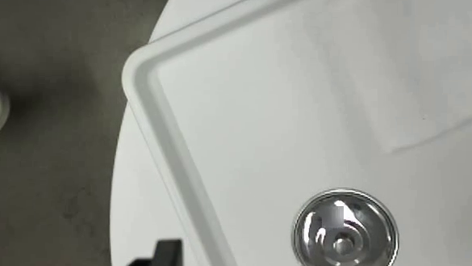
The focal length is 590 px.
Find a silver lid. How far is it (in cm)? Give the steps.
Position in the image: (345, 233)
Edge pixels: (292, 238), (396, 238)
Apparent size = 396 - 292 = 104 px
Physical size ≈ 9.3 cm
Distance = focal length × physical size / apparent size = 590 × 9.3 / 104 = 52.8 cm
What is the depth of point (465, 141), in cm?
48.7
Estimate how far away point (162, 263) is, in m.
0.139
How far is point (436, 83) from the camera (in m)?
0.465
